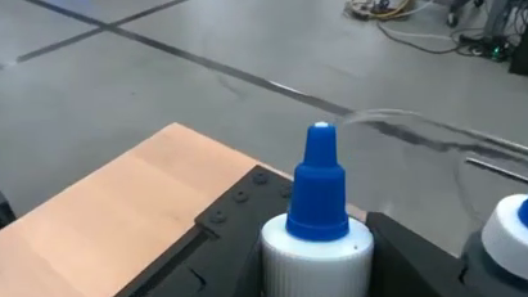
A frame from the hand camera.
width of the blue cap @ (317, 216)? 10mm
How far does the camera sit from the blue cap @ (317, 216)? 89mm
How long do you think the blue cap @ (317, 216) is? 25mm
